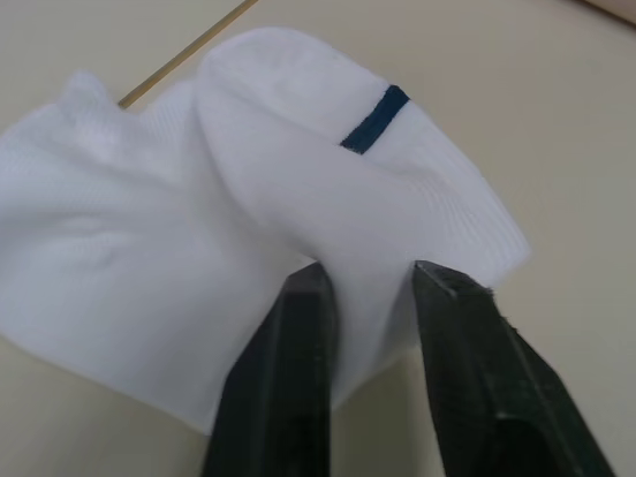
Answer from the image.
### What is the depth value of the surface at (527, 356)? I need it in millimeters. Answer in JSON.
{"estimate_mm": 65}

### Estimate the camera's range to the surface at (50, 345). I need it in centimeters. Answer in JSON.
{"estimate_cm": 11.1}

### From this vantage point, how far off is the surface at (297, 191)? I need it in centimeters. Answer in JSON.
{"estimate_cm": 10.2}

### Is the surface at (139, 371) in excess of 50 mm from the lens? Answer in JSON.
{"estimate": true}

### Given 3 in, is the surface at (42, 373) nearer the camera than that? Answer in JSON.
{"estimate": false}

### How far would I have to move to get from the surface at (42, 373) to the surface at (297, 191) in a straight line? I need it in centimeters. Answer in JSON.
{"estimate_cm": 8.1}

